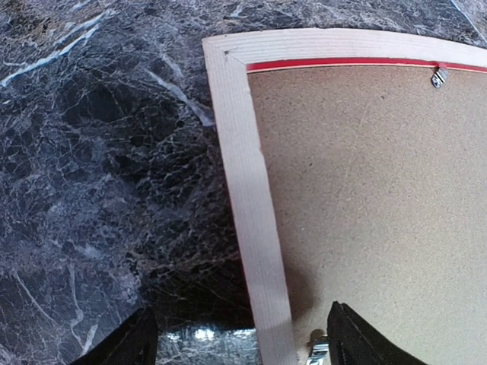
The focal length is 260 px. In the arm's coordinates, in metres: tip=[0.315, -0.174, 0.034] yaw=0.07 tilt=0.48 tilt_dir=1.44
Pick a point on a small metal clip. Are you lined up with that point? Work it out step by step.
Small metal clip: at (438, 79)
Where the gripper would land: (238, 301)
Offset right in the image ≈ 0.123 m
Offset up in the image ≈ 0.116 m
Image right, in the arm's axes = (cos(yaw), sin(yaw)) = (cos(0.07), sin(0.07)) = (0.998, 0.070)
Image up, in the arm's axes = (-sin(yaw), cos(yaw)) = (-0.070, 0.998)
Move = offset right · image right + offset up · image up = 0.123 · (0.998, 0.070) + 0.116 · (-0.070, 0.998) = (0.115, 0.124) m
New position = tip + move = (0.315, -0.174) + (0.115, 0.124) = (0.430, -0.050) m
Distance to move = √(0.115² + 0.124²) = 0.169 m
Lined up (within 0.02 m)? 0.169 ≥ 0.02, so no
